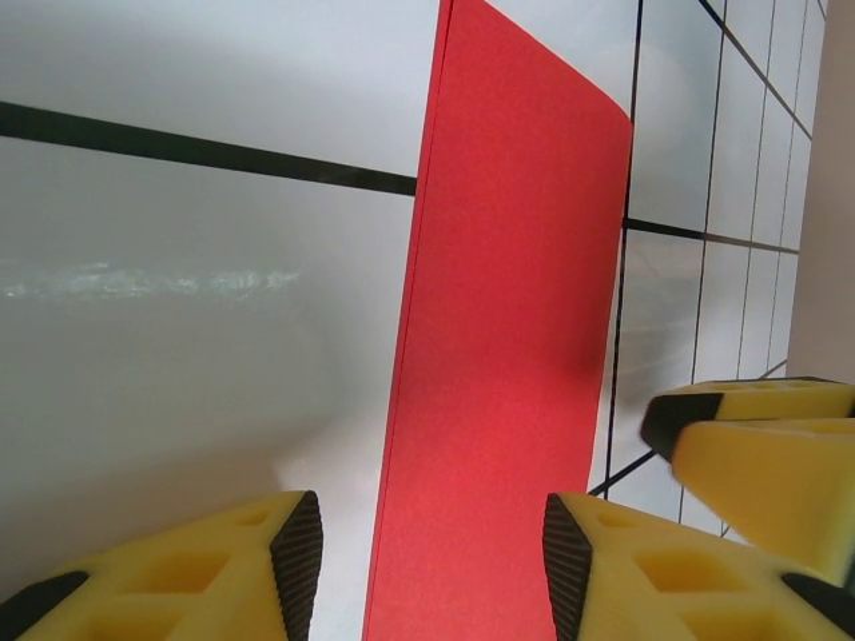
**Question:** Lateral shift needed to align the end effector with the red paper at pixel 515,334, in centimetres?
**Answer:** 2.3 centimetres right.

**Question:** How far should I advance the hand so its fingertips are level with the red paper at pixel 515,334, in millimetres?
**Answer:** Close to 60 millimetres.

